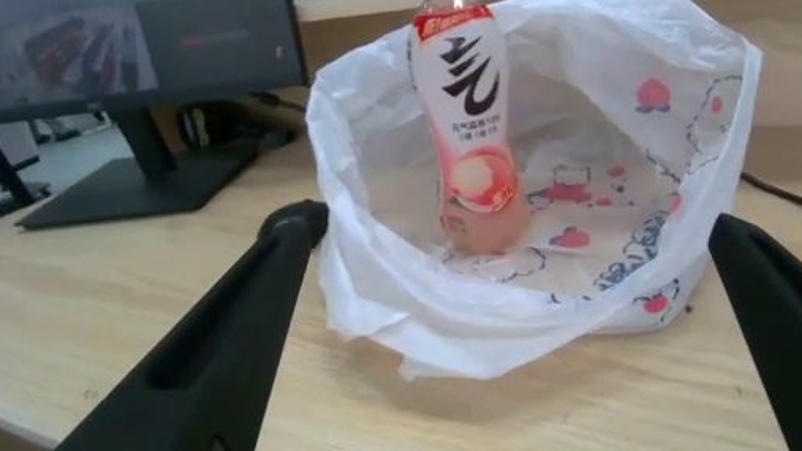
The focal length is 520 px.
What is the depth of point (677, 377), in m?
0.269
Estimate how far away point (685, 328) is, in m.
0.296
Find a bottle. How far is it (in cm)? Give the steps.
Position in the image: (465, 121)
Opposite edges: (428, 119), (506, 108)
Size in the image = sqrt((506 - 428)^2 + (119 - 108)^2) = 79 px
Physical size: about 5.3 cm
Depth = focal length * physical size / size in the image = 520 * 5.3 / 79 = 34.9 cm
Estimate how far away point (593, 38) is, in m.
0.365
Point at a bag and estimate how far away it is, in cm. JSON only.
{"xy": [605, 301], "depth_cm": 27.9}
